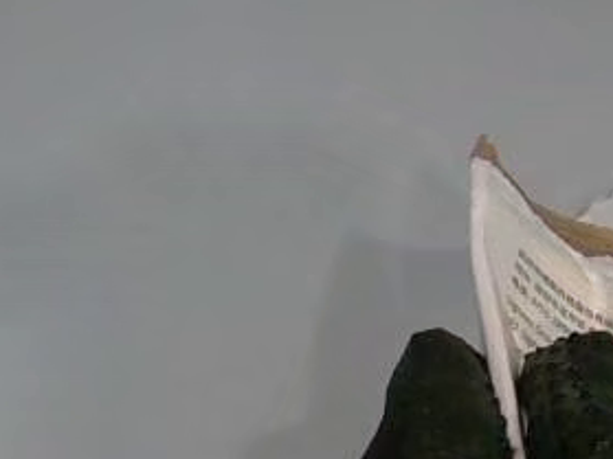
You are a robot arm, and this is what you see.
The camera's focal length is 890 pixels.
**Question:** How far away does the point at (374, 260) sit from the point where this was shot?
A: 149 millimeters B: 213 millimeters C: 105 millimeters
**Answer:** A

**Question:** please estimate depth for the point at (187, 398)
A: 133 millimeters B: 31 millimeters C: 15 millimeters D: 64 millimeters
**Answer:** A

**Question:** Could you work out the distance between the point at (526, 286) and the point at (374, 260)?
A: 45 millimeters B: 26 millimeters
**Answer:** A

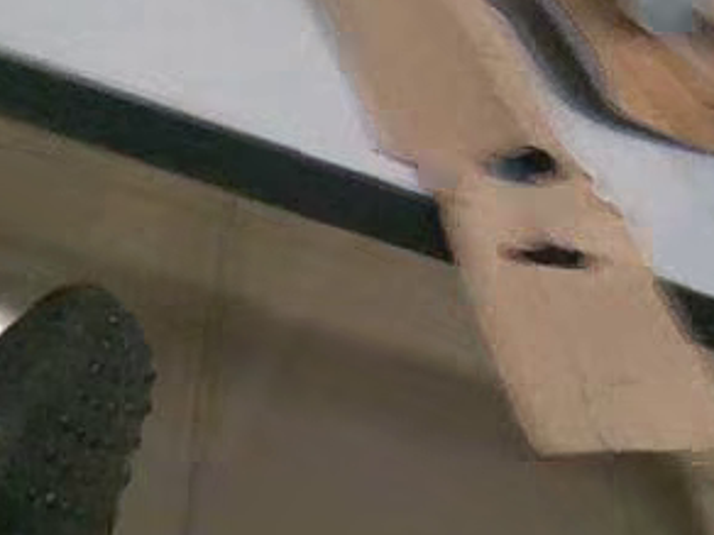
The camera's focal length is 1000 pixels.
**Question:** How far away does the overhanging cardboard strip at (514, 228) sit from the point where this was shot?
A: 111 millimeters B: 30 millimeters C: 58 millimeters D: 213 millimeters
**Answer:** D

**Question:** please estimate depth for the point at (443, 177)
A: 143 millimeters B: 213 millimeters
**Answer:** B

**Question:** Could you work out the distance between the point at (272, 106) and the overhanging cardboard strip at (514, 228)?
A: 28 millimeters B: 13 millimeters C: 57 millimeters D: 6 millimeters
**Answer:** C

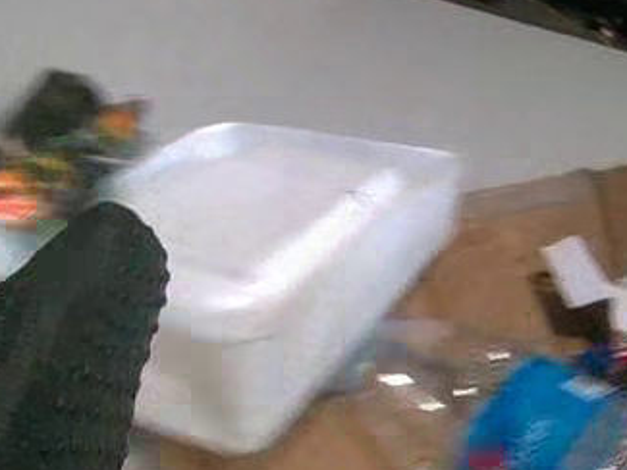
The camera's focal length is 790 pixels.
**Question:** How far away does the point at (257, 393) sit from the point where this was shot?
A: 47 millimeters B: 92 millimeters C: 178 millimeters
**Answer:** C

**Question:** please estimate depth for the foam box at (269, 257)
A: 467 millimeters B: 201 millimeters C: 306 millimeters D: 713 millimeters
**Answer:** B

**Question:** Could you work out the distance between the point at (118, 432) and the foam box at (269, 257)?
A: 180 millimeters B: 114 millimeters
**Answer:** B

